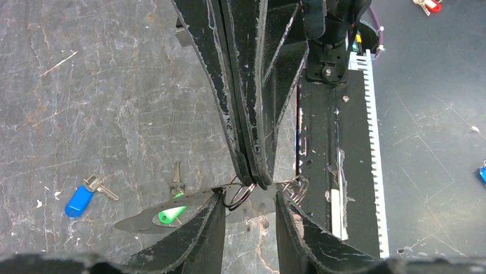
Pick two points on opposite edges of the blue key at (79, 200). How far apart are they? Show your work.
Actual span ~ 4.1 cm
Edges: (69, 216), (87, 189)
Span in the image = sqrt((87 - 69)**2 + (216 - 189)**2) = 32 px
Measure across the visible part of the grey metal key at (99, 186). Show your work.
Actual span ~ 5.3 cm
Edges: (87, 179), (119, 199)
Span in the image = sqrt((119 - 87)**2 + (199 - 179)**2) = 38 px
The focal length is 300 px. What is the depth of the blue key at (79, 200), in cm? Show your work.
Depth = focal length * actual span / span in the image = 300 * 4.1 / 32 = 38.4 cm
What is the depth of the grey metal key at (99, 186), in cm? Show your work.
Depth = focal length * actual span / span in the image = 300 * 5.3 / 38 = 41.8 cm
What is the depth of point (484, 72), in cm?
54.6
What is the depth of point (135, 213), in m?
0.411
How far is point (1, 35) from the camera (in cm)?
49.7
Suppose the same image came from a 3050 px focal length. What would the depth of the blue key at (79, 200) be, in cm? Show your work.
Depth = focal length * actual span / span in the image = 3050 * 4.1 / 32 = 390.8 cm
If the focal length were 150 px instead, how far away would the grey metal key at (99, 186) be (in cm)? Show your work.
Depth = focal length * actual span / span in the image = 150 * 5.3 / 38 = 20.9 cm
